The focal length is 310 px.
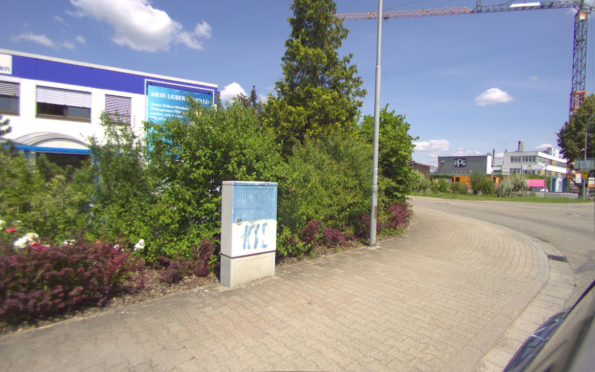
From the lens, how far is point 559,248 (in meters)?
7.04

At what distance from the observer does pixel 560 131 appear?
123 ft

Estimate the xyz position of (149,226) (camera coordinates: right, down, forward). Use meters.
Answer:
(-2.66, 0.79, 5.68)

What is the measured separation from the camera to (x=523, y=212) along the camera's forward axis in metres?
13.8

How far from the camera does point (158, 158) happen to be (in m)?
6.27

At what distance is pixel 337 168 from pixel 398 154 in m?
2.60

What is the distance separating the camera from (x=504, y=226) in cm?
980

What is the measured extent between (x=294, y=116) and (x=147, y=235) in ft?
16.5

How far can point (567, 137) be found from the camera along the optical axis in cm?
3643

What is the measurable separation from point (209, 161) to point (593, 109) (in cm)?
4757

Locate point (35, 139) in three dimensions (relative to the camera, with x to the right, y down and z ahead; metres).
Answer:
(-10.46, -1.69, 12.48)

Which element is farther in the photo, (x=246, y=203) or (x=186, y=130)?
(x=186, y=130)

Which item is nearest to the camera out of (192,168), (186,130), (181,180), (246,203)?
(246,203)

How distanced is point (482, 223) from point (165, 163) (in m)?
9.88

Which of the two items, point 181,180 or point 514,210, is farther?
point 514,210

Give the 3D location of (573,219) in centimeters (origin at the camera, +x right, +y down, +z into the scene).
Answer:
(1054, 136, 1160)

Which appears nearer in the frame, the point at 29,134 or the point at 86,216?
the point at 86,216

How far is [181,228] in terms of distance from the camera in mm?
5179

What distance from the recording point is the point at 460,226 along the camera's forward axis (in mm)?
9137

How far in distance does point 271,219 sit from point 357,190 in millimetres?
3133

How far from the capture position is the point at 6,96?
14.5 metres

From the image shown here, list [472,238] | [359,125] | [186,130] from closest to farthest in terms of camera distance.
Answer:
[186,130]
[472,238]
[359,125]

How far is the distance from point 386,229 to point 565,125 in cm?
4303
